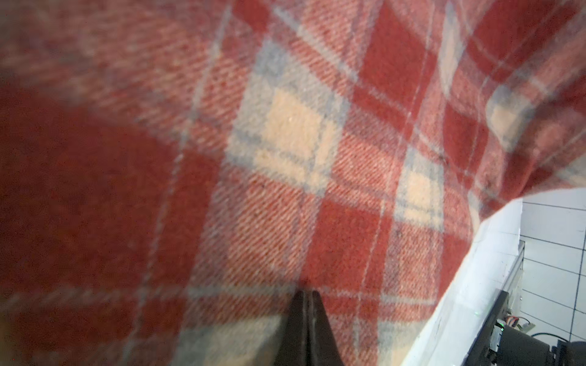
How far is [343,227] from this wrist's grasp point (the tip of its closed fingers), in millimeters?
38

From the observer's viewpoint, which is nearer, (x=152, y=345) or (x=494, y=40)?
(x=152, y=345)

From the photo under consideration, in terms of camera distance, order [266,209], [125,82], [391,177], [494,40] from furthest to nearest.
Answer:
[494,40], [391,177], [266,209], [125,82]

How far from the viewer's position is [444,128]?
0.147 meters

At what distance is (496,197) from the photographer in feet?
0.668

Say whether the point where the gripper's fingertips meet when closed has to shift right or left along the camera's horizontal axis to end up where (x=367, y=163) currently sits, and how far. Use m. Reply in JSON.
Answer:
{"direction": "right", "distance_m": 0.033}

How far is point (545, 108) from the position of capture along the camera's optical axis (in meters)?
0.175

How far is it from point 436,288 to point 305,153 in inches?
5.58

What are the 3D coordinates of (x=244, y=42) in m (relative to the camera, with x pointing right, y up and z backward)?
(-0.018, 0.041, -0.064)

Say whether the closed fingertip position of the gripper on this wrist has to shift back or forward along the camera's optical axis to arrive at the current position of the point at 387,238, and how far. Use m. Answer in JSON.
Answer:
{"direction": "forward", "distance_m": 0.026}

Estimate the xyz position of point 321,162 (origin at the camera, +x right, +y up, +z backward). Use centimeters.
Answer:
(0.8, 0.9, -9.1)

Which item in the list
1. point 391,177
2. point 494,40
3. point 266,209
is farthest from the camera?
point 494,40

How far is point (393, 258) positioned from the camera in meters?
0.124

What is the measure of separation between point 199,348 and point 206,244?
0.104 feet

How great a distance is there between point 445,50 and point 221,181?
15.2 centimetres

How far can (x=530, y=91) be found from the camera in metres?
0.171

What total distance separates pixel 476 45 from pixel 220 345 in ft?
0.766

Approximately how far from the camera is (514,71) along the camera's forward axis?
0.541ft

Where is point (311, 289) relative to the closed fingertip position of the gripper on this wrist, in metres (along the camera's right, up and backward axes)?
(0.005, 0.005, -0.002)

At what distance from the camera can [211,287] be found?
0.227 ft

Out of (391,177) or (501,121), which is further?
(501,121)

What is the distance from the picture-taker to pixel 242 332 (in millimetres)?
76

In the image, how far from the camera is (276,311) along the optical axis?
3.30 inches

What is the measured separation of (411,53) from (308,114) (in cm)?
7.1

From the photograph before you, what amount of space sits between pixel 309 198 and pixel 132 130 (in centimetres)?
6.3

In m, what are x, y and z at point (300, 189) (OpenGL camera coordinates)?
(-0.001, -0.002, -0.088)

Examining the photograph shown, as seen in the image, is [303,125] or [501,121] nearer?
[303,125]
